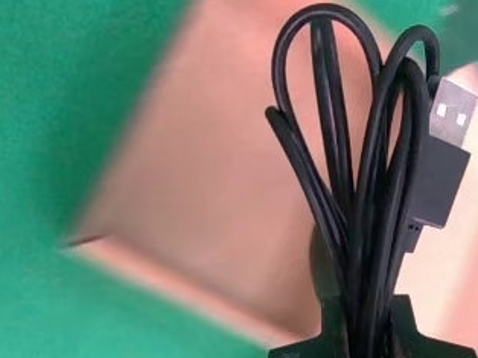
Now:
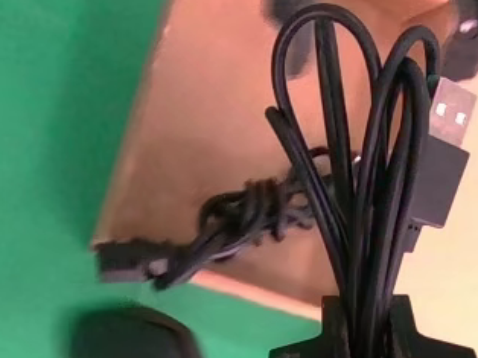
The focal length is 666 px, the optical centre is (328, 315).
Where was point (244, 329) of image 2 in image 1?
[206, 344]
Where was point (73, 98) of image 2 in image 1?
[73, 113]
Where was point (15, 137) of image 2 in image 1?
[14, 143]
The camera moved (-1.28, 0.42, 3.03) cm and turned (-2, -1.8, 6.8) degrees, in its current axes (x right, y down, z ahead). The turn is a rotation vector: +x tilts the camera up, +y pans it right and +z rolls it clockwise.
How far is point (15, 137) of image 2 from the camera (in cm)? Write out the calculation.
Same point in image 1: (14, 143)
Lens distortion: small
With the camera's turn undone = (14, 143) rotated by (2, 1.8, -6.8) degrees = (17, 158)
Disparity in y = 158 - 137 = 21 px
Pixels from centre = 158 - 315 = -157 px
Depth = (focal length * move down - pixels from centre * move ahead) / disparity = (666 * 0.42 - (-157) * 3.03) / 21 = (279.72 - (-475.71)) / 21 = 755.43 / 21 = 36.0 cm
